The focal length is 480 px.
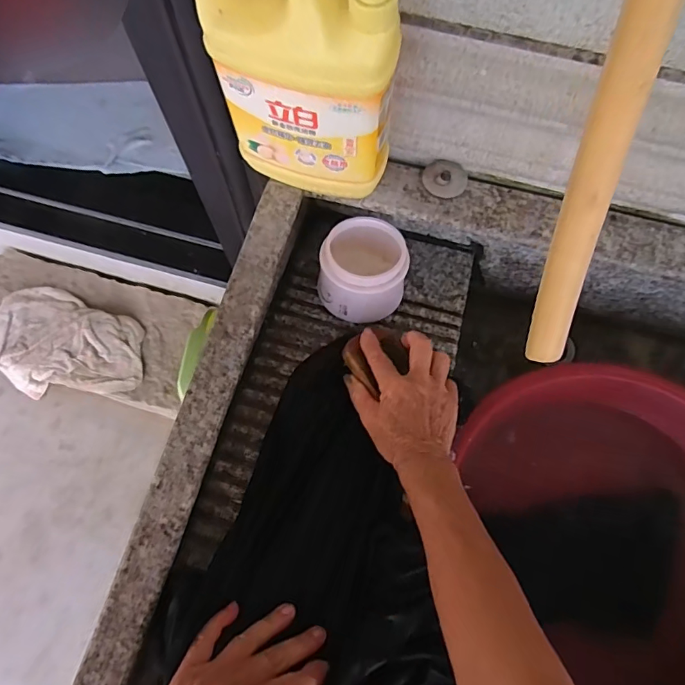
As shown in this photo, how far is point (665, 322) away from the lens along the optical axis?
634 millimetres

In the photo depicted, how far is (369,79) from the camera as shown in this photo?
345mm

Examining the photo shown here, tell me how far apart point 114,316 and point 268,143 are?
2.797 feet

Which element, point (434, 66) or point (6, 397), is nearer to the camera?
point (434, 66)

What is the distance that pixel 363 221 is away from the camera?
1.674ft

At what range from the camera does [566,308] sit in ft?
0.909

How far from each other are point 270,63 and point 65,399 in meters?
1.108

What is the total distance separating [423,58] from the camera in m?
0.398

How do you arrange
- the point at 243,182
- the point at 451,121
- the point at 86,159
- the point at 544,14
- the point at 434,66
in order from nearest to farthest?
the point at 544,14 → the point at 434,66 → the point at 451,121 → the point at 243,182 → the point at 86,159

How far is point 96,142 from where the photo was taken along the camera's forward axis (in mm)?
1127

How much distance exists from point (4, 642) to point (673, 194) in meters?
1.478

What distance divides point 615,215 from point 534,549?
15.16 inches

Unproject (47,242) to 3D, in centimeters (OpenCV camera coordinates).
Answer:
(-74.0, -25.1, 119.3)

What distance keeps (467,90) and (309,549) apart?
1.395 feet

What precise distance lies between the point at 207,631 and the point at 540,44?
525mm

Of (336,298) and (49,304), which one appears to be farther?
(49,304)

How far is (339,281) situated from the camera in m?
0.498

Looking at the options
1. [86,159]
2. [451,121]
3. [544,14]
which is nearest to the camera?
[544,14]

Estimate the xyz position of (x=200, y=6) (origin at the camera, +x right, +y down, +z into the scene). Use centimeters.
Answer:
(-10.1, -24.0, 33.9)

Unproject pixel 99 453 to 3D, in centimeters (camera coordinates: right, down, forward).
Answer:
(-60.3, 27.5, 117.9)

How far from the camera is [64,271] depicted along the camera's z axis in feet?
3.827

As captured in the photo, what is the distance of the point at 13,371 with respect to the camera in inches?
44.32

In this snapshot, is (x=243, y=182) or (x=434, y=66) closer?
(x=434, y=66)
